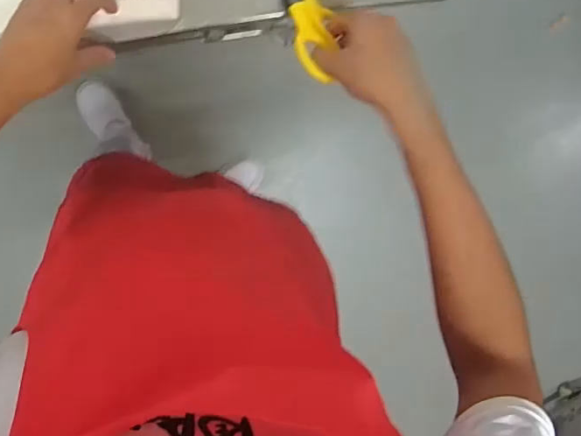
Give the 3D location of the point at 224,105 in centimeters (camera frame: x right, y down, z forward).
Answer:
(-16.8, -29.2, 137.1)

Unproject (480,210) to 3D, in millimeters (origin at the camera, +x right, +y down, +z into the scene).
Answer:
(158, -2, 424)

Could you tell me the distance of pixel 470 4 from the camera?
1467mm

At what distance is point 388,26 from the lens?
1.496ft

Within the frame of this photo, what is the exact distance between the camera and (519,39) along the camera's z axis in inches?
60.05

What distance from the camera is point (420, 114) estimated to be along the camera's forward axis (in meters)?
0.428

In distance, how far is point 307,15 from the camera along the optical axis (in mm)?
506

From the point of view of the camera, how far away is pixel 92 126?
1361 millimetres

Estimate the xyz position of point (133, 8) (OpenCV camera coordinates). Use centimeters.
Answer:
(-15.1, -20.8, 48.9)

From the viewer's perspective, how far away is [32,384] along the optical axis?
0.228 meters

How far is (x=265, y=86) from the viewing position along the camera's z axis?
1432 mm

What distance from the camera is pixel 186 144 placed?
135.4 cm
